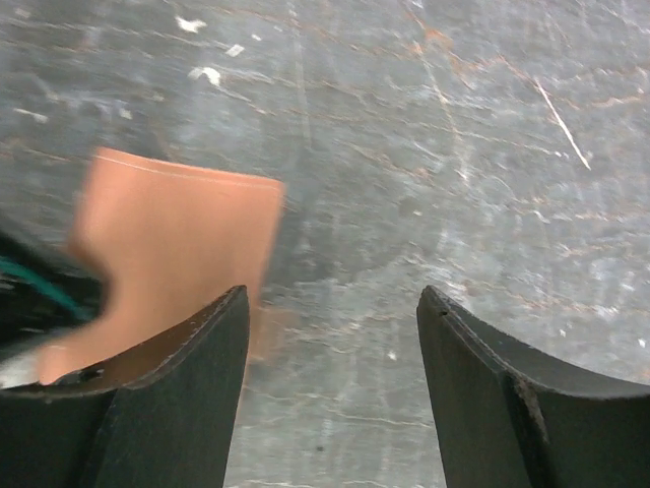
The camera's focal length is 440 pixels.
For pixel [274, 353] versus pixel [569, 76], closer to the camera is pixel [274, 353].
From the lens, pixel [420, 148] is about 23.8 centimetres away.
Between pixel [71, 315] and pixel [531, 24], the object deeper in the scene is pixel [531, 24].
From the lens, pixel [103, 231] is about 12.2 centimetres away.
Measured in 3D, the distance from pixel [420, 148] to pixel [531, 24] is 12.7 centimetres.
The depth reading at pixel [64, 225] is 17.6 centimetres.
